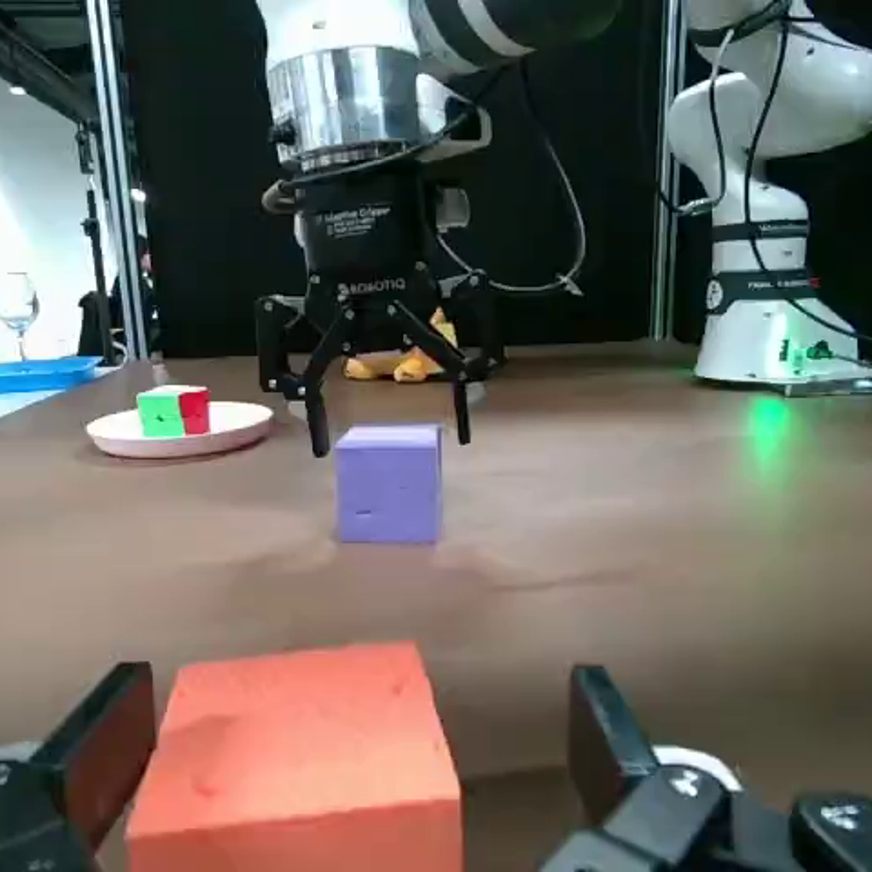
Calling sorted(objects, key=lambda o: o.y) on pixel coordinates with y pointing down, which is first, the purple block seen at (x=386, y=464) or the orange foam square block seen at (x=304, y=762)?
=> The purple block
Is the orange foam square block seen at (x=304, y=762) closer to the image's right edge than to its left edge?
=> No
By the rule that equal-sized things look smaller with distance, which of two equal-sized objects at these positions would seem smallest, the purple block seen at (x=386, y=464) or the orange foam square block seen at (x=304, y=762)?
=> The purple block
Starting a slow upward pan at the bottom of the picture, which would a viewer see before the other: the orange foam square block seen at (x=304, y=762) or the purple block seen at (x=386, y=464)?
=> The orange foam square block
